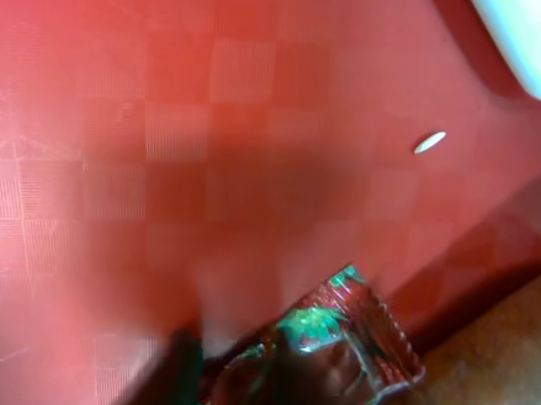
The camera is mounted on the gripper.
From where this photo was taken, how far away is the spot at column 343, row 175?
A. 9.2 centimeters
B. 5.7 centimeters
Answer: A
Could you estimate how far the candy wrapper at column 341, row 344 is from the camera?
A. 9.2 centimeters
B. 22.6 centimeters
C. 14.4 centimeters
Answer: A
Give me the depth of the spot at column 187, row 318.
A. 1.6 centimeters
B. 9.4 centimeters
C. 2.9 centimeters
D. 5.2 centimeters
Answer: B
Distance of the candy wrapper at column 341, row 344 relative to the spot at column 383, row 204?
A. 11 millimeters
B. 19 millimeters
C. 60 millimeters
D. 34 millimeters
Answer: D
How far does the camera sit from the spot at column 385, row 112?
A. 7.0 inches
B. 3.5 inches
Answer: B
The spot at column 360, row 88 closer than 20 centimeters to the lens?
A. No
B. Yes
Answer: B
